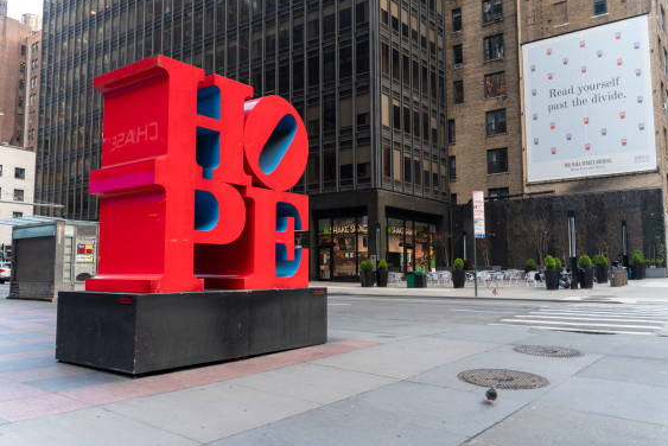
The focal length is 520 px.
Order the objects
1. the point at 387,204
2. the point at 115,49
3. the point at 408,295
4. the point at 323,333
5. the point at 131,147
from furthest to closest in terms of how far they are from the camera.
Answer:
the point at 115,49 > the point at 387,204 > the point at 408,295 > the point at 323,333 > the point at 131,147

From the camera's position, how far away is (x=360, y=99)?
37606 mm

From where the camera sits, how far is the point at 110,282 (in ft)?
24.2

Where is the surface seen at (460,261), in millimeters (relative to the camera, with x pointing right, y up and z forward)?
(7008, -2128, 28953)

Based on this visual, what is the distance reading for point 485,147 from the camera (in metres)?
45.7

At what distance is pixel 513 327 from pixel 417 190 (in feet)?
100

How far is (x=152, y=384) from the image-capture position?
6.09 meters

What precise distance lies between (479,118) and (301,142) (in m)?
39.4

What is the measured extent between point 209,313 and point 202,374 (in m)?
0.87

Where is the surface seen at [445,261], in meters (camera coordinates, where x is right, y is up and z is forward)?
(9.67, -3.34, 45.44)

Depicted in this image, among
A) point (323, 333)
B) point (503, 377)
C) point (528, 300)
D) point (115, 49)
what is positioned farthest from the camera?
point (115, 49)

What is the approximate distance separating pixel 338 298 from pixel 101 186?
16.6 metres

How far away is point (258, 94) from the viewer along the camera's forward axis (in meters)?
42.1

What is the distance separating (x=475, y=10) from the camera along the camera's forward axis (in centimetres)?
4650

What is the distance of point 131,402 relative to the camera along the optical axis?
17.3 ft

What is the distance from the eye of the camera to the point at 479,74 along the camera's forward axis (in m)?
46.0

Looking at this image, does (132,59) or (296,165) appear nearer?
(296,165)

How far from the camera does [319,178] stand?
39.6 metres

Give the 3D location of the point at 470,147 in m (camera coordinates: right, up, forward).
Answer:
(12.01, 6.64, 46.03)

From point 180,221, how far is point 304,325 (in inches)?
115

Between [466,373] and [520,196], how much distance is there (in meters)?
39.8

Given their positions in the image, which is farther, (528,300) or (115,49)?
(115,49)

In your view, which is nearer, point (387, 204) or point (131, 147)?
point (131, 147)
